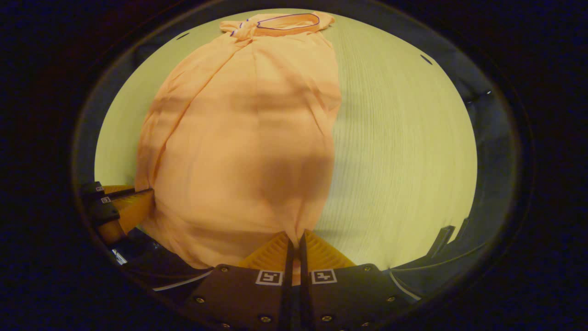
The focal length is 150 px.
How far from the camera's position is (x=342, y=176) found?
135 mm

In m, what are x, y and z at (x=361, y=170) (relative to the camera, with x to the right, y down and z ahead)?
(0.066, 0.001, 0.136)

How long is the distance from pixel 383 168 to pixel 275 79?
0.522ft

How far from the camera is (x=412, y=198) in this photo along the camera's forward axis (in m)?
0.14

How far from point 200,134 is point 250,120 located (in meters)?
0.06

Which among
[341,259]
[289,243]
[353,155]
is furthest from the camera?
[353,155]

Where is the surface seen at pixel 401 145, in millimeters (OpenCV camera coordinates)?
(128, -33, 142)

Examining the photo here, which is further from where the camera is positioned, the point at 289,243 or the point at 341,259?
the point at 289,243

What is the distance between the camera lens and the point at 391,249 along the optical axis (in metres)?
0.14

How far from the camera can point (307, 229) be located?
0.436 ft

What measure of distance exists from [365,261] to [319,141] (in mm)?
176

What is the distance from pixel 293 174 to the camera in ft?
0.43

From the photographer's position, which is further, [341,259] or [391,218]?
[391,218]

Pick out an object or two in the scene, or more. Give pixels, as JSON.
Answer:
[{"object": "collar", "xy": [287, 22]}]

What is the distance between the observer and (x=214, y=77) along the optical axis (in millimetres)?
124

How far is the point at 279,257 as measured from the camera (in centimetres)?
8.9

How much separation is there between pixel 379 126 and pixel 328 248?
0.15m

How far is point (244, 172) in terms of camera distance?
12.9cm
